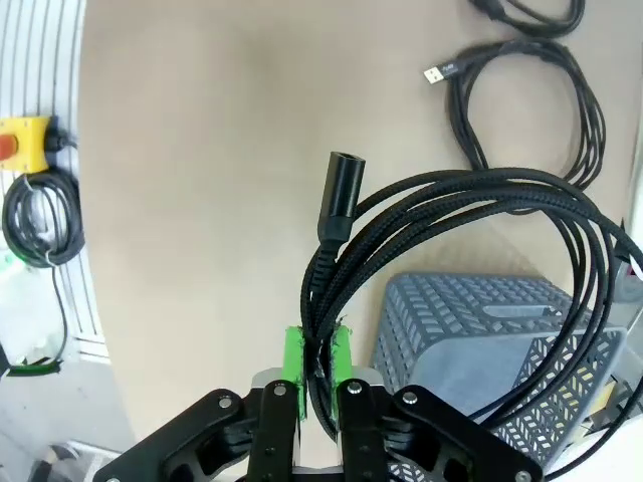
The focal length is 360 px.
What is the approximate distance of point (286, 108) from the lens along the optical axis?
27.6cm

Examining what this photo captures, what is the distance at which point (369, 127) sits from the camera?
28.6 cm

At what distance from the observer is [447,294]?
289 mm

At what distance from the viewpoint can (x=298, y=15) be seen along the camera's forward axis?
248mm

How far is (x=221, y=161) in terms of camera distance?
0.288 m

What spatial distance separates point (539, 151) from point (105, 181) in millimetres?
409

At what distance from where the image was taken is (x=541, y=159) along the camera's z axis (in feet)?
0.993

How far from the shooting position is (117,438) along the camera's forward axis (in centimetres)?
153.0

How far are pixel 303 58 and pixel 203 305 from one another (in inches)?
9.53

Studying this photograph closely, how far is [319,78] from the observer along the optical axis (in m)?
0.269

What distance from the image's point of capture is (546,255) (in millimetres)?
342

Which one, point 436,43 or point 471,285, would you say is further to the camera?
point 471,285

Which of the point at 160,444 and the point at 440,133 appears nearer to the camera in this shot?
the point at 160,444

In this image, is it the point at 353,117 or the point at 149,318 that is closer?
the point at 353,117

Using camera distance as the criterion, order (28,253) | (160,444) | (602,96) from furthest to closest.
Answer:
(28,253) > (602,96) > (160,444)

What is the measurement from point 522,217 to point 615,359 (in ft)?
0.562

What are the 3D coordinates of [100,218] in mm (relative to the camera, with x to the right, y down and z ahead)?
(-208, -30, 298)

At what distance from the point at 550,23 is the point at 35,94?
0.634 meters

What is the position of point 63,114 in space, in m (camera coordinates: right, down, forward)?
(-0.353, -0.184, 0.382)

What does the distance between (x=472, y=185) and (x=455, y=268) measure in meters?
0.228

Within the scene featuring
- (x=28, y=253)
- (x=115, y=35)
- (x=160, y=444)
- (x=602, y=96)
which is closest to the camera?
(x=160, y=444)

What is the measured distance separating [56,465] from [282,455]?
2666 mm

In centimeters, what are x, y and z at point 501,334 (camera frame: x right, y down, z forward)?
(12.4, 5.8, 22.3)
